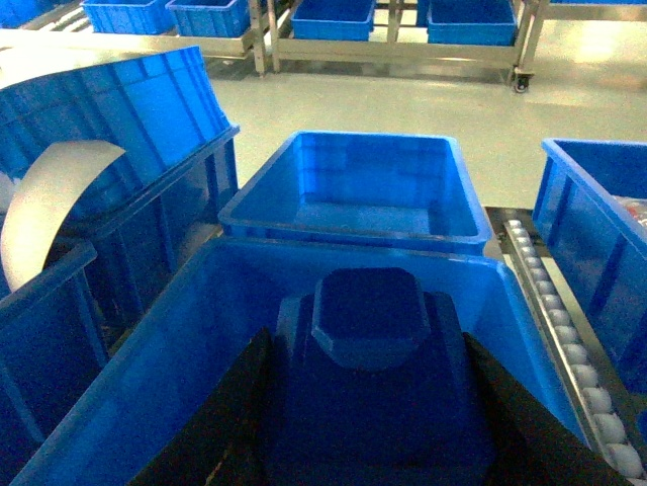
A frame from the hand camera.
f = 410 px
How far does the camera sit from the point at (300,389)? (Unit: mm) About 76 millimetres from the camera.
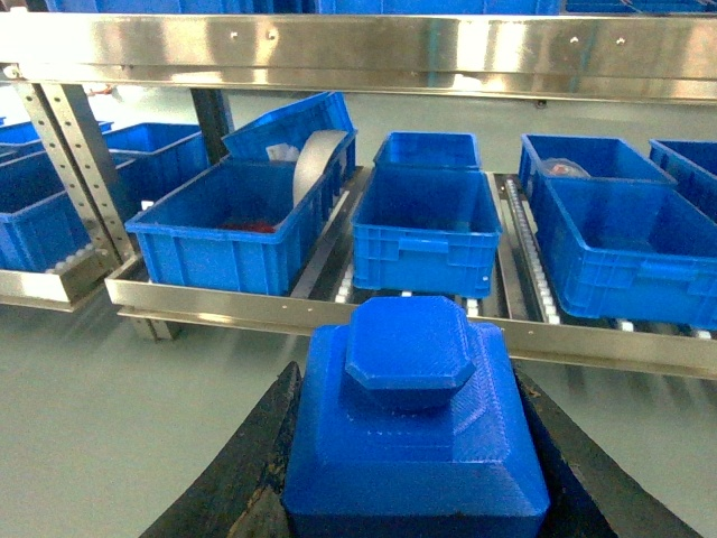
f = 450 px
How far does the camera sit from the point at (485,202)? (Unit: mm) About 1120 millimetres from the camera.
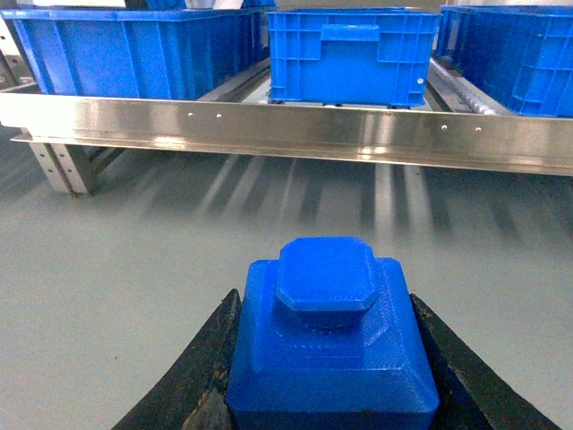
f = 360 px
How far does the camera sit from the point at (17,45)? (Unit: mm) About 805 millimetres from the camera.
